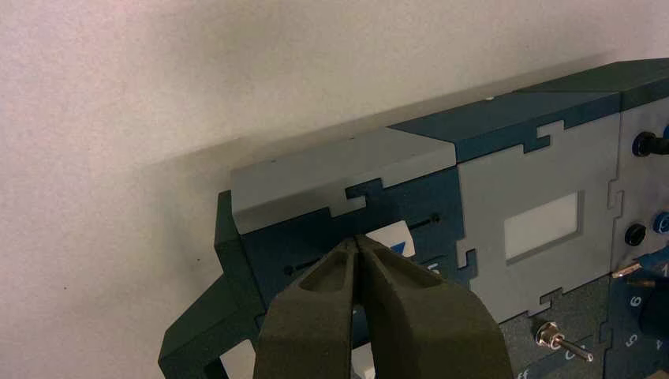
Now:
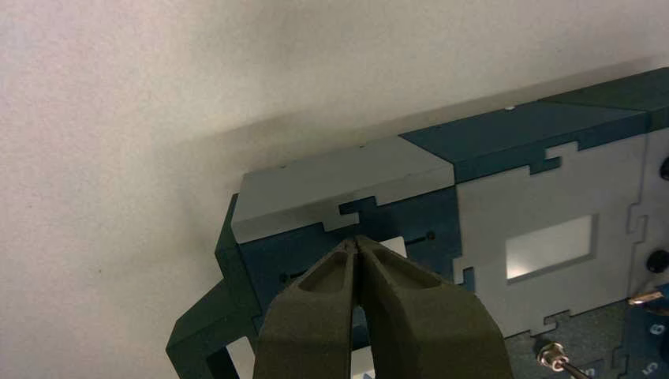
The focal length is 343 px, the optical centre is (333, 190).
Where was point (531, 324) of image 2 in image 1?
[528, 305]
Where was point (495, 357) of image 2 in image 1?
on the gripper
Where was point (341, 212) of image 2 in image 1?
[348, 196]
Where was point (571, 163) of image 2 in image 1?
[559, 142]
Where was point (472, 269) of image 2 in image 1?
[474, 251]
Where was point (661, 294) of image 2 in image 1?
[640, 265]
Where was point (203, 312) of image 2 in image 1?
[198, 317]
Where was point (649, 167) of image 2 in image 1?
[624, 144]
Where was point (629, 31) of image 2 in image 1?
[584, 30]
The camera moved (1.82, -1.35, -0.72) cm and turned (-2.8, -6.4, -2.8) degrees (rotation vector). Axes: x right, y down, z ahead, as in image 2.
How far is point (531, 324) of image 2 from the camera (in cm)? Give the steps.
Same point in image 1: (528, 305)
Lens distortion: small
With the camera's turn undone = (528, 305) rotated by (2.8, 6.4, 2.8) degrees = (573, 305)
Parallax in x = 573 - 531 = 42 px
Pixels from centre = 573 - 333 = 240 px
Depth = (focal length * move right - pixels from centre * move ahead) / parallax = (343 * 1.82 - 240 * (-0.72)) / 42 = (624.26 - (-172.8)) / 42 = 797.06 / 42 = 19.0 cm
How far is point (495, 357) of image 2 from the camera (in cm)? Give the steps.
Same point in image 1: it moves with the camera, so can't triangulate
Depth ≈ 6.9 cm
